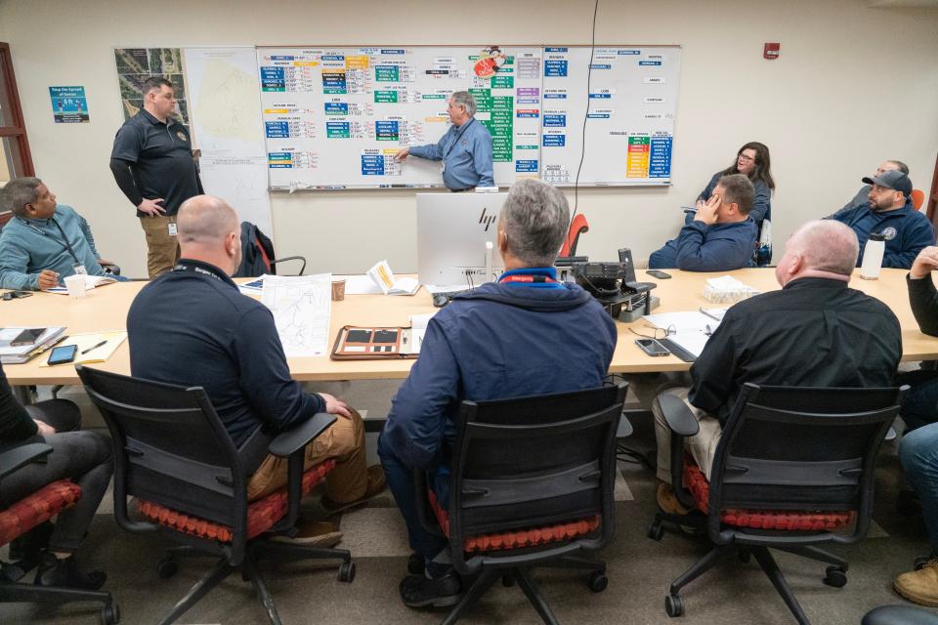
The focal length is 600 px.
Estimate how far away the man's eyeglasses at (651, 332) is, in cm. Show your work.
Edges: (627, 329), (669, 332)
True size ≈ 15.9 cm
Apparent size = √((669 - 627)² + (332 - 329)²) = 42 px
Distance = focal length × true size / apparent size = 600 × 15.9 / 42 = 227.1 cm
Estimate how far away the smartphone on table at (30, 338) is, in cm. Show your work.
Edges: (10, 345), (46, 328)
True size ≈ 14.2 cm
Apparent size = √((46 - 10)² + (345 - 328)²) = 40 px
Distance = focal length × true size / apparent size = 600 × 14.2 / 40 = 213.0 cm
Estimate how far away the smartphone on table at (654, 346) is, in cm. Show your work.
Edges: (635, 341), (669, 354)
True size ≈ 13.1 cm
Apparent size = √((669 - 635)² + (354 - 341)²) = 36 px
Distance = focal length × true size / apparent size = 600 × 13.1 / 36 = 218.3 cm
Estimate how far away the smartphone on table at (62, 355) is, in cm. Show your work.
Edges: (48, 356), (77, 353)
True size ≈ 9.8 cm
Apparent size = √((77 - 48)² + (356 - 353)²) = 29 px
Distance = focal length × true size / apparent size = 600 × 9.8 / 29 = 202.8 cm
